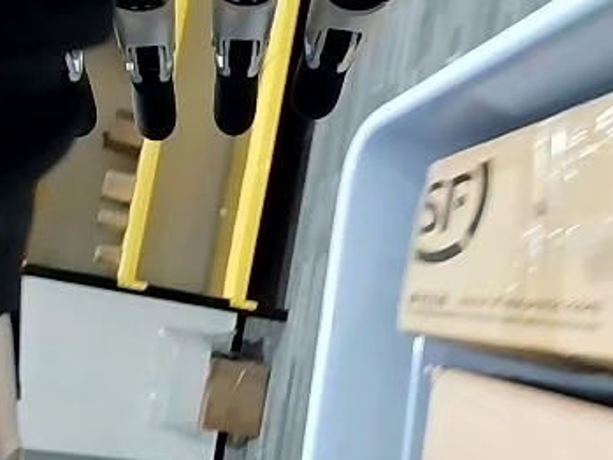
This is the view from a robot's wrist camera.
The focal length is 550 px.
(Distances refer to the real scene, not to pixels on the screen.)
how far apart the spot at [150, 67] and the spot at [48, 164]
about 9.3 centimeters
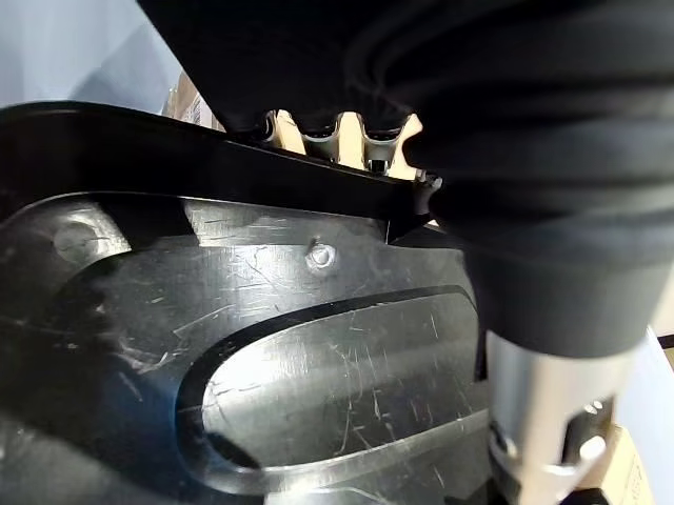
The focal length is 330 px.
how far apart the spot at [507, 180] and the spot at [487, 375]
about 5.3 centimeters
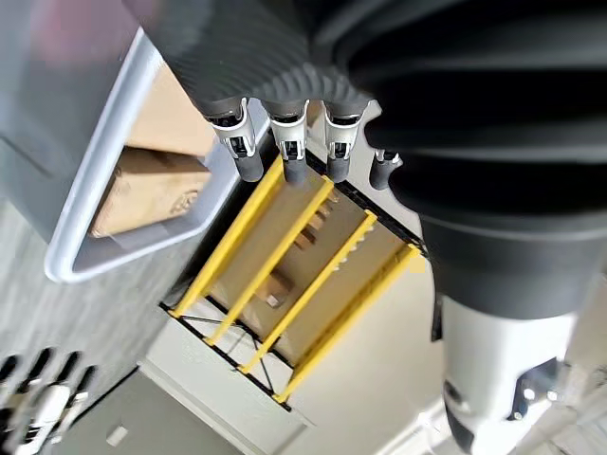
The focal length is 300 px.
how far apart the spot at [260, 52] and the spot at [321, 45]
about 2.0 centimeters
